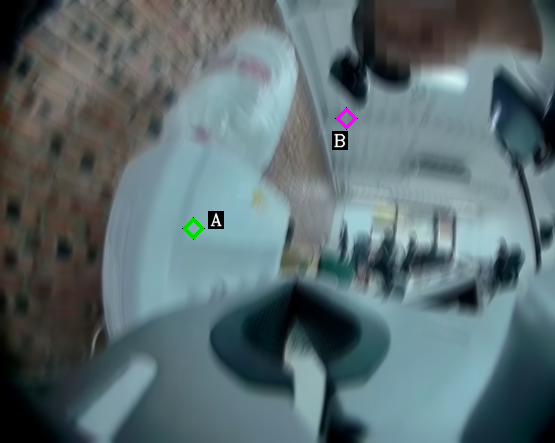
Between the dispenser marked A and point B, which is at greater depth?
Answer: point B
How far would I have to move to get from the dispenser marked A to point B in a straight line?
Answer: roughly 275.6 centimetres
